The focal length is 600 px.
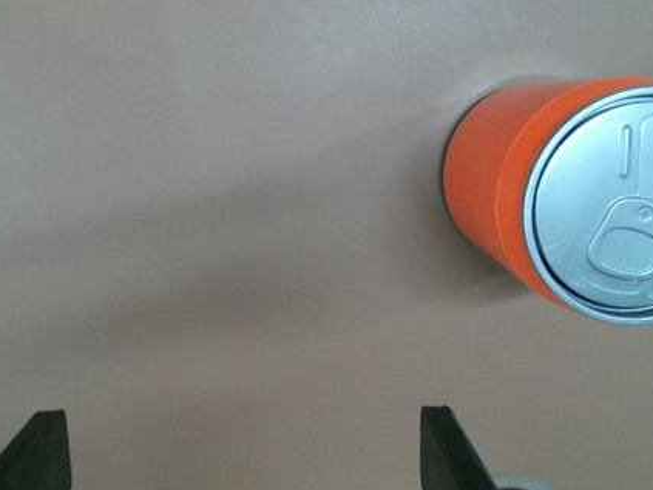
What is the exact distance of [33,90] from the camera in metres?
0.576

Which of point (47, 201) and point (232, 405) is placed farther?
point (232, 405)

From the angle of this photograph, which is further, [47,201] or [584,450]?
[584,450]

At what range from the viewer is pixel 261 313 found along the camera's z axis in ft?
2.121

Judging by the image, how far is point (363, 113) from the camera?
23.47 inches

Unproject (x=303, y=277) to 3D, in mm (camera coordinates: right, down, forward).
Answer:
(-25, 33, 638)

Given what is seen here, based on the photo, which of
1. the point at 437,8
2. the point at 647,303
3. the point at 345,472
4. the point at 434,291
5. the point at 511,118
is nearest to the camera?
the point at 647,303

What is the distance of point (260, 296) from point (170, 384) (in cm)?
14.4

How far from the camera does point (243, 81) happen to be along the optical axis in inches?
22.95

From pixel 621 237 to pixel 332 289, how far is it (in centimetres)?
29.7

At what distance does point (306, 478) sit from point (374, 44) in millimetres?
482

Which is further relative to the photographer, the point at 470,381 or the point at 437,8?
the point at 470,381

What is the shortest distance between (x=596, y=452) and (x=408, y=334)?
25.5 centimetres

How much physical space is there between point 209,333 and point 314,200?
0.607 feet

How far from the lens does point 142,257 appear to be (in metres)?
0.626

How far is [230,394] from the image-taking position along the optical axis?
2.197 feet

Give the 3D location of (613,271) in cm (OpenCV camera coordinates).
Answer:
(20.0, 1.7, 43.3)

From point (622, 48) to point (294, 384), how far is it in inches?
18.95

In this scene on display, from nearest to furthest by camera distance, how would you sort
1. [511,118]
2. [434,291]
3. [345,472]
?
1. [511,118]
2. [434,291]
3. [345,472]

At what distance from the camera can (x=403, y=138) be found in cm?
60.4

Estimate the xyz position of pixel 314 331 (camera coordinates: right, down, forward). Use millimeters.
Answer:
(-14, 92, 654)

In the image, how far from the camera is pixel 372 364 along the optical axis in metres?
0.666

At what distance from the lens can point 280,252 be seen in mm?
630
